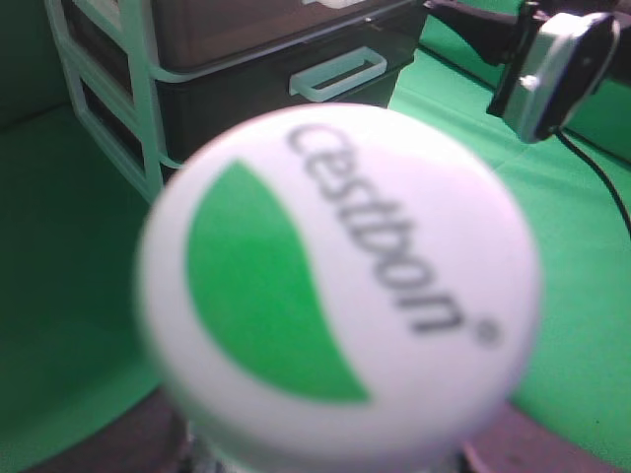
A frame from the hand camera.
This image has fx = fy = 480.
Report the depth value at the point at (587, 185).
A) 66.2 in
B) 41.2 in
C) 25.7 in
-> C
Say the depth of the point at (603, 413).
A) 11.6 in
B) 17.8 in
C) 7.5 in
-> B
Depth estimate for the point at (105, 400), please.
A) 15.5 in
B) 10.9 in
-> A
Depth reading at the point at (579, 314)?
A) 5.0 in
B) 20.4 in
C) 12.8 in
D) 8.0 in
-> B
Compute the depth of the point at (449, 41) in camera coordinates.
A) 30.6 in
B) 66.2 in
C) 143.3 in
D) 14.1 in
-> A
Determine whether the point at (4, 219) is located at a distance greater than 30 in from the camera.
A) No
B) Yes
-> A
